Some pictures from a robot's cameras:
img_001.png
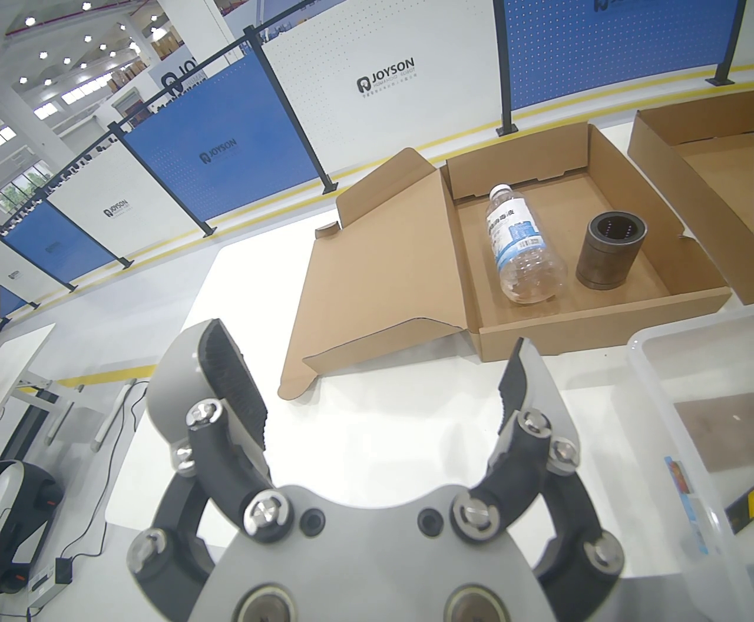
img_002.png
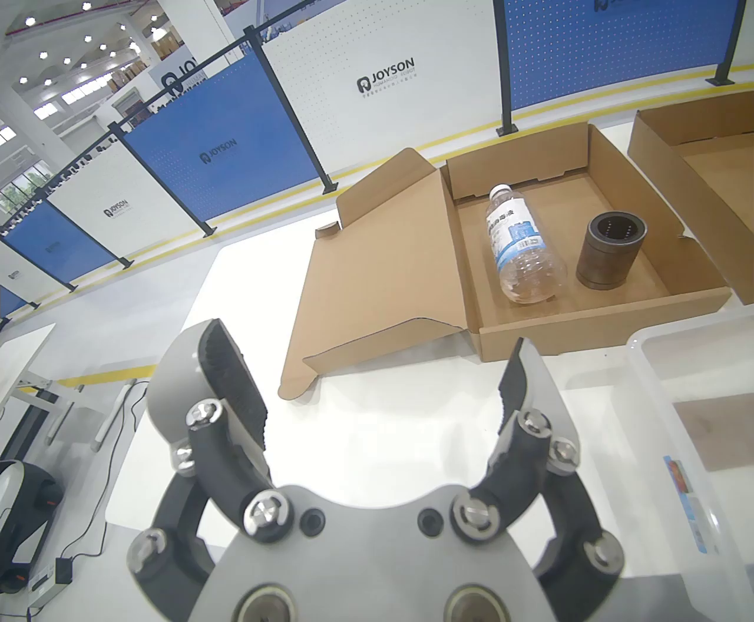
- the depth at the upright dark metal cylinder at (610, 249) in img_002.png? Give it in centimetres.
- 26.3 cm or so.
